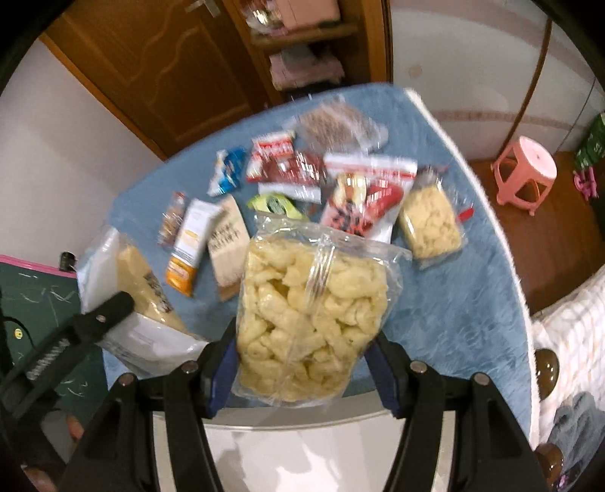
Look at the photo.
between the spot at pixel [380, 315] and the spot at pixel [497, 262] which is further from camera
the spot at pixel [497, 262]
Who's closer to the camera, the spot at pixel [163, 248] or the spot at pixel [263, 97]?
the spot at pixel [163, 248]
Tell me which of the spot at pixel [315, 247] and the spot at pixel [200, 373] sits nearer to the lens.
the spot at pixel [200, 373]
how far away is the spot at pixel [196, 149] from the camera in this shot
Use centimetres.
38.4 cm
